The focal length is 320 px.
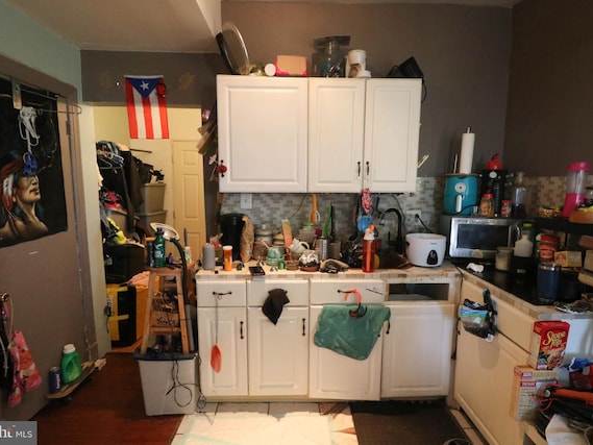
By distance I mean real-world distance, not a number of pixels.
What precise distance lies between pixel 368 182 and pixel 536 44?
150 cm

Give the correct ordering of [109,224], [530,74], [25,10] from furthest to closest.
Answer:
[109,224] → [530,74] → [25,10]

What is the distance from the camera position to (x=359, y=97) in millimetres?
2138

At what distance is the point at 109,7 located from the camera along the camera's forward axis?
5.91 feet

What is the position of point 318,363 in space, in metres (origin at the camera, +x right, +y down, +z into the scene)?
(0.15, 0.93, 2.09)

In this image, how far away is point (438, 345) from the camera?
2.09m

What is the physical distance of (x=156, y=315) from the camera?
205 cm

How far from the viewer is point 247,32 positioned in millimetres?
2361

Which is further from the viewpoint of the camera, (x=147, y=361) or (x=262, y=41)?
(x=262, y=41)

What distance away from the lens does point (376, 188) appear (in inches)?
87.9

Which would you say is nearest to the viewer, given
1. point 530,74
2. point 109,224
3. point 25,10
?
point 25,10

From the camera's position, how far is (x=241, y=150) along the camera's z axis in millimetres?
2162

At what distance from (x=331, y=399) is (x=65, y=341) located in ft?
6.38

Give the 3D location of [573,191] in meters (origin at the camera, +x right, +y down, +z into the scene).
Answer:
(1.56, -0.18, 1.78)

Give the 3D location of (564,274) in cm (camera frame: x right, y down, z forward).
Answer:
(133, 26, 157)

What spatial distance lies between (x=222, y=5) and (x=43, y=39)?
1196 millimetres

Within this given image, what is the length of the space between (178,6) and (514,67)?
2.39 meters

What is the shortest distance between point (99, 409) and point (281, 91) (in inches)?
97.0

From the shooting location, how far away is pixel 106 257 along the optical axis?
120 inches

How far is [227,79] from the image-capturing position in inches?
82.2

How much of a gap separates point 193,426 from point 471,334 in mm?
1791

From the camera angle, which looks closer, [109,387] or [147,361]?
[147,361]
